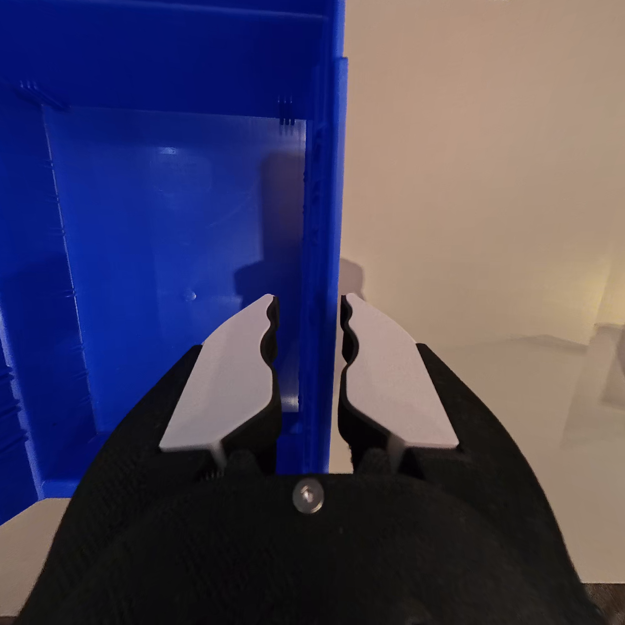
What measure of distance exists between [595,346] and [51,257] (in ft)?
1.62

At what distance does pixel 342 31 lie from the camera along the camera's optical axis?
10.3 cm

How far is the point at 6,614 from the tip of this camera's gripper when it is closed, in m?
0.49

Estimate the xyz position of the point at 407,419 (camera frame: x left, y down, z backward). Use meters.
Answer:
(-0.025, 0.028, -0.069)

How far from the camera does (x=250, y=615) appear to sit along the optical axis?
37 millimetres

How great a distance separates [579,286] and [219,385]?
299 millimetres

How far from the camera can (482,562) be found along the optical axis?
0.04m

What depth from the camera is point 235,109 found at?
0.18 m

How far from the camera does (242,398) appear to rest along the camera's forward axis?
75mm

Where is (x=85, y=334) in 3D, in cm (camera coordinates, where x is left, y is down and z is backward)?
(18.8, 1.8, -21.7)

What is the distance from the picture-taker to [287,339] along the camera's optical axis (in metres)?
0.23

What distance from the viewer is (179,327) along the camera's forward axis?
219mm

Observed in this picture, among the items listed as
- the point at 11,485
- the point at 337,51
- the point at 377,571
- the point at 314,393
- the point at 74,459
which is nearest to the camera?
the point at 377,571

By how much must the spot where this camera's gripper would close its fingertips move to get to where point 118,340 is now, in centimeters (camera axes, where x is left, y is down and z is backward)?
(16.1, 2.9, -7.4)

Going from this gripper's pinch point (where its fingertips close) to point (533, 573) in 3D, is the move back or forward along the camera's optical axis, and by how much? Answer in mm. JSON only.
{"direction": "back", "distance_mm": 103}

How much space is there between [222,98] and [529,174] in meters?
0.23

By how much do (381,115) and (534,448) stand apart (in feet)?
1.10

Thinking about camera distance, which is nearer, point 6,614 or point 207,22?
point 207,22

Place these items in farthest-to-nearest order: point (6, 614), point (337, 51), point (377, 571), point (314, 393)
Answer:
1. point (6, 614)
2. point (314, 393)
3. point (337, 51)
4. point (377, 571)

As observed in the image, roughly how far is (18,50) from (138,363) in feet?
0.66

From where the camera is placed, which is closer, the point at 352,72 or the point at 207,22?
the point at 207,22

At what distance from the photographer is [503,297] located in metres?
0.23

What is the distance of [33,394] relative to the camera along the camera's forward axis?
0.602 ft

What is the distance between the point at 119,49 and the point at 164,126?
0.05m

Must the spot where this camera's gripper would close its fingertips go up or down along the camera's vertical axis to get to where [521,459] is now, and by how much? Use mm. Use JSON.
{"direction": "down", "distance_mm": 40}

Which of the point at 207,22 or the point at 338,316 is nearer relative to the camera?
the point at 207,22

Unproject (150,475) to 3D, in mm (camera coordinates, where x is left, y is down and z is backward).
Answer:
(35, 35, -57)
